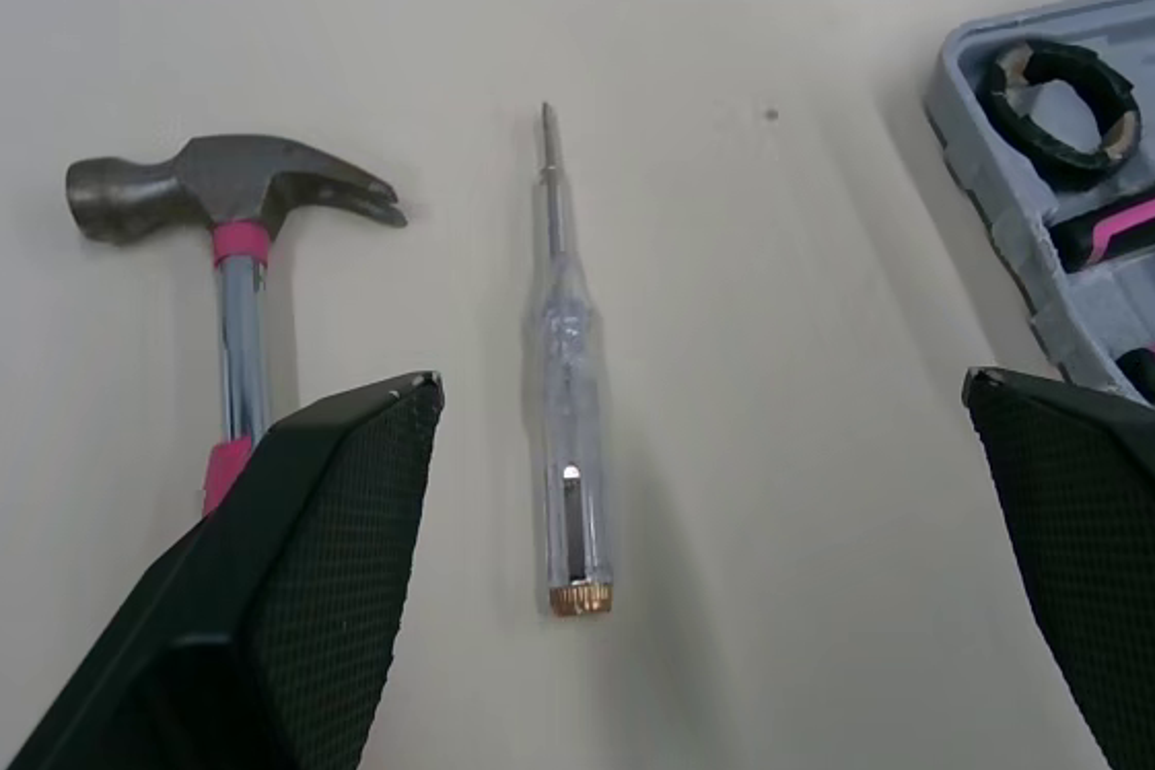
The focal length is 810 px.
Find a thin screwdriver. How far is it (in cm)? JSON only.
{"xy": [579, 577], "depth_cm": 16.9}
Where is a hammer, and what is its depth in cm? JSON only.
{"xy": [237, 186], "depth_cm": 18.4}
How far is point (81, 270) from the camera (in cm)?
19.7
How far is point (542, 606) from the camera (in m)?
0.172
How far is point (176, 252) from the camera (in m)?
0.201
